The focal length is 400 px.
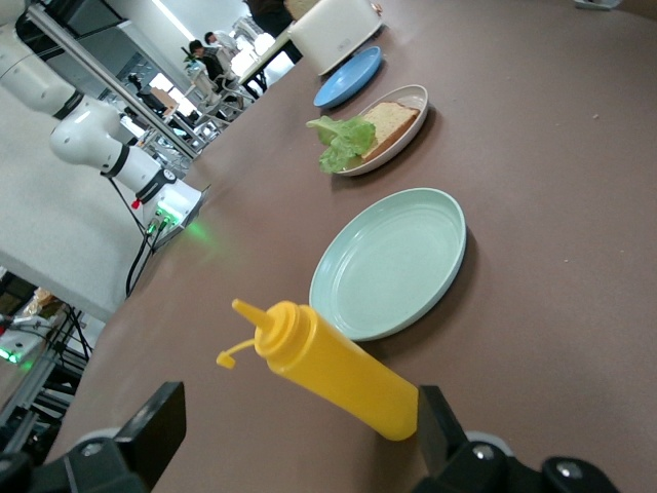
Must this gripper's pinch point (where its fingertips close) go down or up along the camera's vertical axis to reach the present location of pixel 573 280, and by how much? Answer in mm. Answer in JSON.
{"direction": "up", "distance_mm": 35}

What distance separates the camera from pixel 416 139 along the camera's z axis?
1.955 ft

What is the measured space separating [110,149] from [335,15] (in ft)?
2.310

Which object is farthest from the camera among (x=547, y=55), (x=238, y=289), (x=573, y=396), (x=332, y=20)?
(x=332, y=20)

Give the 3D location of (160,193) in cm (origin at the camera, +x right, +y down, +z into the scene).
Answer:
(-49.6, -15.9, 115.1)

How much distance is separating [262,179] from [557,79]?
657mm

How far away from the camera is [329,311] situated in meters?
0.445

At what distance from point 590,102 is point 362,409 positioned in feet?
1.258

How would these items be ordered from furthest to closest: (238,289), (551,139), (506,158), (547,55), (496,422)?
1. (238,289)
2. (547,55)
3. (506,158)
4. (551,139)
5. (496,422)

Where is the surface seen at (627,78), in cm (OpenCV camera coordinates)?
(29.7, -17.0, 39.5)

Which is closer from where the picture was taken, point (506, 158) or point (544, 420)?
point (544, 420)

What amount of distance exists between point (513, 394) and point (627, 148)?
240mm

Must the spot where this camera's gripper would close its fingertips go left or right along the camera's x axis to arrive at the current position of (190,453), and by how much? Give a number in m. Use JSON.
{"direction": "left", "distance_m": 0.159}

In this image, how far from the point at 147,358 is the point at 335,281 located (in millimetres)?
460

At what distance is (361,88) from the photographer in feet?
2.966

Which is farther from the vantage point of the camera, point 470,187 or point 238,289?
point 238,289

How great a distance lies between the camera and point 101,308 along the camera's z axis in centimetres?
117.1

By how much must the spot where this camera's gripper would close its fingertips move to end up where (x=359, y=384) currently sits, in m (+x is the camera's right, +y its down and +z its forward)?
(0.030, 0.033, 0.105)

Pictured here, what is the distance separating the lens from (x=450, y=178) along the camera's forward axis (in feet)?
1.584

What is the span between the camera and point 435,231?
42.4cm

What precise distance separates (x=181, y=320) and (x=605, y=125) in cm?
70.2

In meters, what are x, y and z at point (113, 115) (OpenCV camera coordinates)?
(-0.616, -0.376, 1.114)

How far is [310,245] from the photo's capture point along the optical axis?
602 mm

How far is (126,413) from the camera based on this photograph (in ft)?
2.130

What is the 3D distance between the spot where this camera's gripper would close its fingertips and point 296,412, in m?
0.265

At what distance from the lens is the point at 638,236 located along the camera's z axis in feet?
0.951
